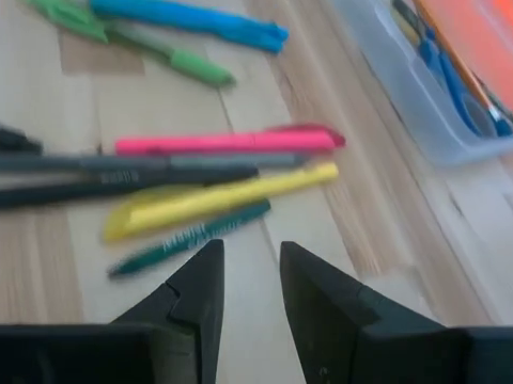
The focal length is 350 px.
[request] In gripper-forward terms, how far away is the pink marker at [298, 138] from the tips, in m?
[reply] 0.108
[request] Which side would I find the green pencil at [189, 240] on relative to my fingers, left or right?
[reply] left
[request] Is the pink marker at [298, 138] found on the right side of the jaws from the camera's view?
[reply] yes
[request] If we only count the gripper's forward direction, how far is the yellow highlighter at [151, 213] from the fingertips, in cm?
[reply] 5.0
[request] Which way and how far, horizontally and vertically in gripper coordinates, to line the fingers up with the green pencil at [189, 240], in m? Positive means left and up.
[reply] (0.025, -0.022)
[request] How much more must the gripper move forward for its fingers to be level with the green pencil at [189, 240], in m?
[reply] 0.051
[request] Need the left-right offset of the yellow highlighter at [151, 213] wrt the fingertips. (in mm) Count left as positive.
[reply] 43
